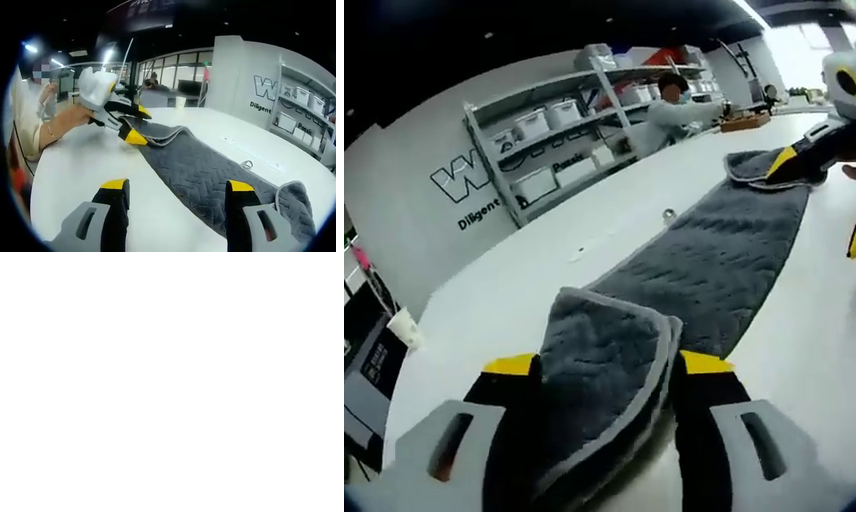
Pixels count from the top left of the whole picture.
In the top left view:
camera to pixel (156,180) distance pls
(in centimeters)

17.6 cm

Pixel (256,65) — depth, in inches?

65.4 in

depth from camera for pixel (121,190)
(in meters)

0.080 m

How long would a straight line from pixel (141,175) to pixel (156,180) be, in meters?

0.028 m

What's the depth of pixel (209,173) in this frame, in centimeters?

20.0 cm

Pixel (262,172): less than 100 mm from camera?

No

